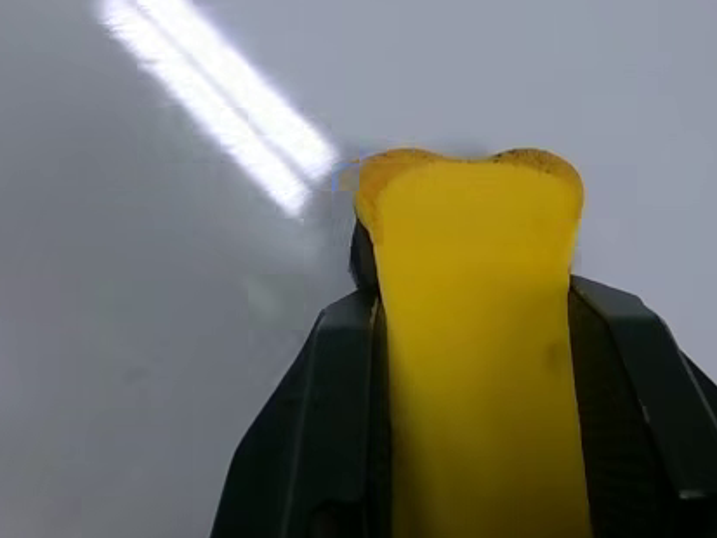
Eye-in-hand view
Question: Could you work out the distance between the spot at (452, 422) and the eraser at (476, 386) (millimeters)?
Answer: 6

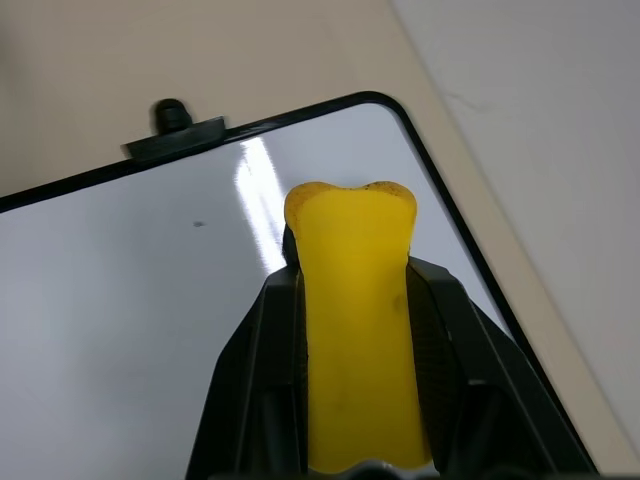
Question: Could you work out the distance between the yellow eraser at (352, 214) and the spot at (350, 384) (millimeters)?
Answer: 38

